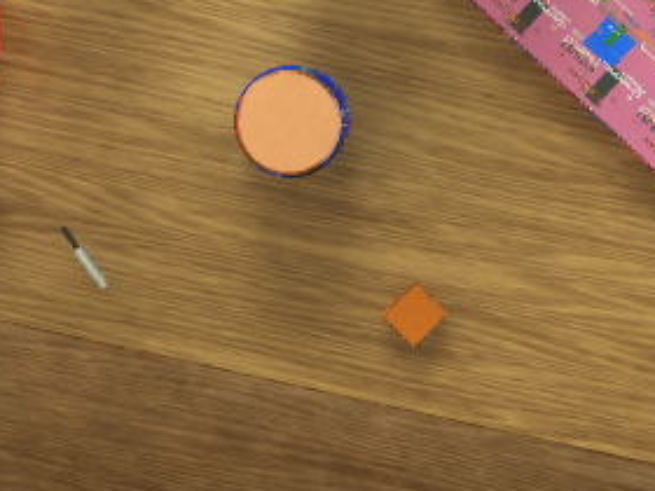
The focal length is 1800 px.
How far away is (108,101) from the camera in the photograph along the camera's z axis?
1.22m

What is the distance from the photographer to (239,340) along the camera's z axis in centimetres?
123.5

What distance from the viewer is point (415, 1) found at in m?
1.21

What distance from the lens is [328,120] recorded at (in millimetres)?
1101

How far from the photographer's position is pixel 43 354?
6.789 ft
